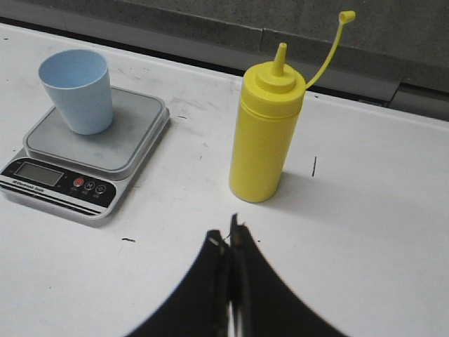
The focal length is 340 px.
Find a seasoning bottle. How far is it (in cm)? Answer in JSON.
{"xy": [266, 137], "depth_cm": 34.3}
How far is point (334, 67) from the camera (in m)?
0.542
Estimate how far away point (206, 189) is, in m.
0.444
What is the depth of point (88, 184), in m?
0.409
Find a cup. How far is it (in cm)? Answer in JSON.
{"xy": [78, 92], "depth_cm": 37.4}
